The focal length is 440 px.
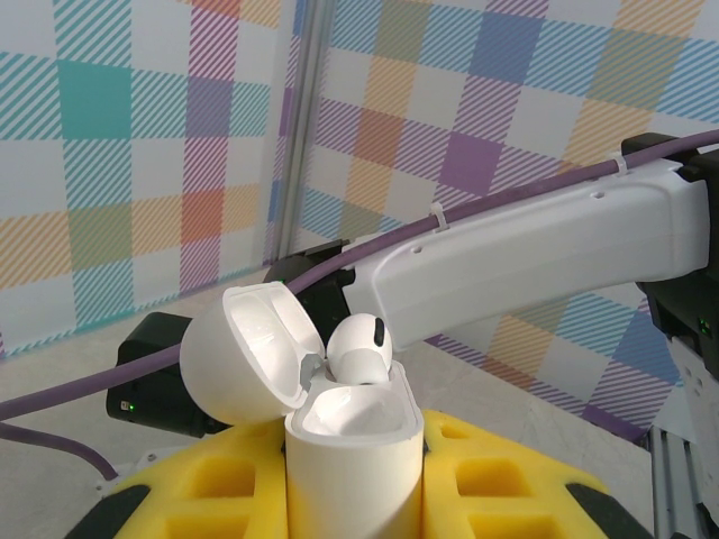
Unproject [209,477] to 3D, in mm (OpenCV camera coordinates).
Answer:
(-22, 32, 68)

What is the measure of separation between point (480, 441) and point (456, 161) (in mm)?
708

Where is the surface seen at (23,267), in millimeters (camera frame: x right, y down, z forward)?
(-403, -4, 533)

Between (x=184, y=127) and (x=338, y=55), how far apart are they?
0.317 metres

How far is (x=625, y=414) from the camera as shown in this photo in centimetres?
68.5

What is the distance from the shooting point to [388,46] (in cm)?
74.3

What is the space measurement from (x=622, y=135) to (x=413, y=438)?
0.682 metres

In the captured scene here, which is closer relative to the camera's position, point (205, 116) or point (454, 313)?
point (454, 313)

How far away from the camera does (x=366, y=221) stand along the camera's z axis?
33.57 inches

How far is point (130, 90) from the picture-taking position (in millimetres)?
567

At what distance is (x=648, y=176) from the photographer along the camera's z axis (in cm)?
21.3

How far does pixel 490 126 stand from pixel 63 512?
27.99 inches

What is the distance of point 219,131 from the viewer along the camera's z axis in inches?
28.17

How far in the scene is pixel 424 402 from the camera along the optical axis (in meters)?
0.612

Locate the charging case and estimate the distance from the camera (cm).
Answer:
(354, 449), 5.7 cm

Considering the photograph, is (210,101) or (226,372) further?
(210,101)

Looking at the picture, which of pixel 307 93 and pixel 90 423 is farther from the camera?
pixel 307 93

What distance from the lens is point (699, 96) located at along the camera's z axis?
548 millimetres
